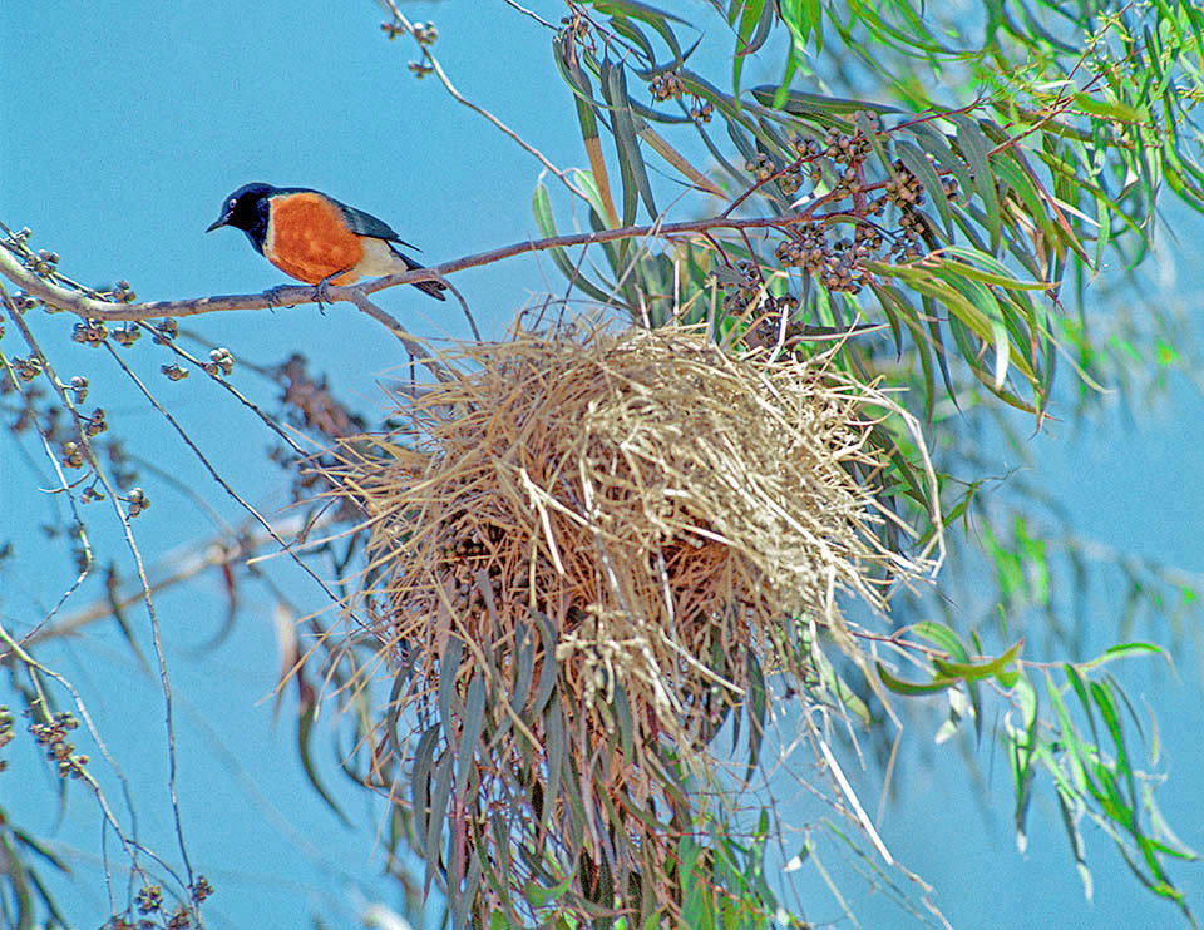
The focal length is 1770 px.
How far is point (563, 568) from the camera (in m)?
0.89
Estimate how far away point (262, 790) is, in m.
1.50
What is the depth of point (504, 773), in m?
0.91
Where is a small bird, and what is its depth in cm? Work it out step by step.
Pixel: (316, 237)
Edges: (223, 202), (444, 285)
Size in the image = sqrt((444 - 223)^2 + (285 - 202)^2) = 236 px
True size ≈ 16.5 cm
Distance from the camera = focal length * true size / size in the image = 1770 * 16.5 / 236 = 123.8 cm
